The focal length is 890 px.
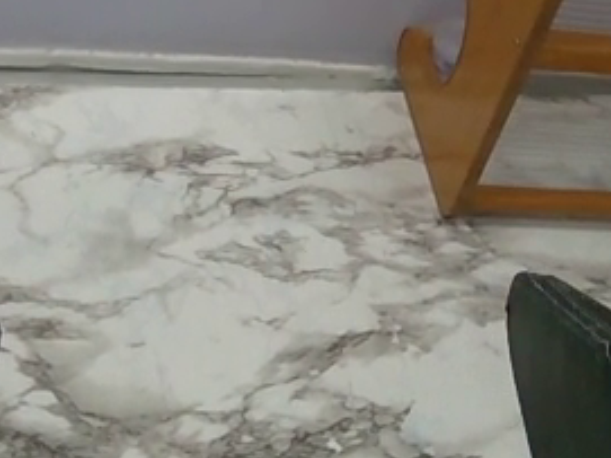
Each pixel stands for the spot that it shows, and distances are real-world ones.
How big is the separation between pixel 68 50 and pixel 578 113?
16.57 inches

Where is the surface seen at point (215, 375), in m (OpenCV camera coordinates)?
(-0.052, 0.084, 0.514)

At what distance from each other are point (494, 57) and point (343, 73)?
0.197 meters

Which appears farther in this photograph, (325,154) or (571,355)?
(325,154)

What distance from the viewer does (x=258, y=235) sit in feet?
1.937

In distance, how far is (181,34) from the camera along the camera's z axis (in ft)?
2.262

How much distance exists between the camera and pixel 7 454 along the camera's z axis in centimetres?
46.0

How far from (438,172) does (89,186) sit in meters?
0.246

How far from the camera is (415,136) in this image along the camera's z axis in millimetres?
686

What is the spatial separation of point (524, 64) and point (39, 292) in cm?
31.8

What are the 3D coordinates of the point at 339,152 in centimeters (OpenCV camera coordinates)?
(2.5, -5.7, 65.8)

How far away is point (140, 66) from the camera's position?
68.2 centimetres

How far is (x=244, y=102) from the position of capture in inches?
26.59

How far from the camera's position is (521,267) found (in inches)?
24.28

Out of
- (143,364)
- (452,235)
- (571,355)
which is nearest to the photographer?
(571,355)

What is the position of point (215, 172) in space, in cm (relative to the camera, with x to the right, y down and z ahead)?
(-6.3, -4.0, 62.0)

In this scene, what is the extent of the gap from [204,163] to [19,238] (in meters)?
0.140

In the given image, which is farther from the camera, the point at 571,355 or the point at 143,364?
the point at 143,364

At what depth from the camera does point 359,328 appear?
0.556 metres

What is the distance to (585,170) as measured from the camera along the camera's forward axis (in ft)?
2.284

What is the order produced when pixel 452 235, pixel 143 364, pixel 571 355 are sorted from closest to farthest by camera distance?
pixel 571 355
pixel 143 364
pixel 452 235

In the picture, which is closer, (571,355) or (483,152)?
(571,355)

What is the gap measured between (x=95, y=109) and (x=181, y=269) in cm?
15.7
